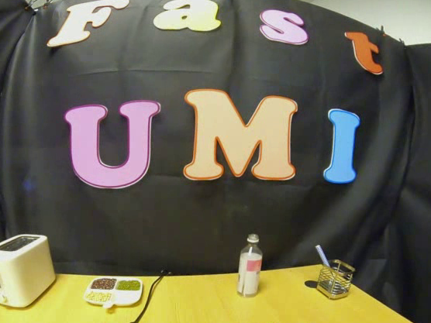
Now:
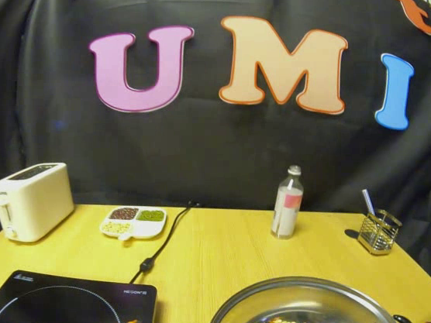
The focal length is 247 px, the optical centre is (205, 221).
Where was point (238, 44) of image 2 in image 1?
[199, 120]
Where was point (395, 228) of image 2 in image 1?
[350, 274]
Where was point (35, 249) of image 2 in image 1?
[25, 313]
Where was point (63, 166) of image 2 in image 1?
[45, 239]
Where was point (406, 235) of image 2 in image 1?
[365, 275]
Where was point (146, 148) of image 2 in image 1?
[119, 221]
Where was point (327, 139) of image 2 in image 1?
[282, 201]
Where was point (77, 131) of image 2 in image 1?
[55, 202]
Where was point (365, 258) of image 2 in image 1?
[325, 303]
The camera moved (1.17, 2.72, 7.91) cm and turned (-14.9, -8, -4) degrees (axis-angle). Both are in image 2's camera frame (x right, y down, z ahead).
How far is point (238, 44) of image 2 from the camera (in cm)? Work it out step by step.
In image 1: (199, 120)
Lens distortion: too large to triangulate
Depth by eye ~ 45.3 cm
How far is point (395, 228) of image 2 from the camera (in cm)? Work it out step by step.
In image 1: (350, 274)
Lens distortion: too large to triangulate
Depth by eye ~ 45.2 cm
